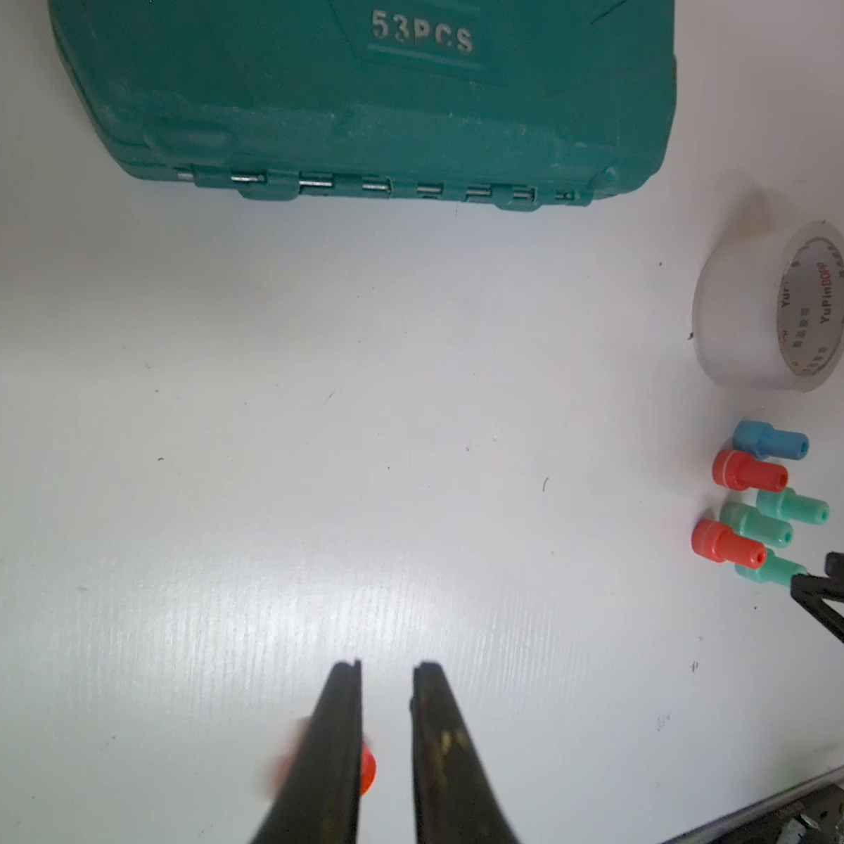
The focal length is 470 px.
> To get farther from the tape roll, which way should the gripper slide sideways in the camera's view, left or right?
left
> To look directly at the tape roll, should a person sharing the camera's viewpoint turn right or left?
right
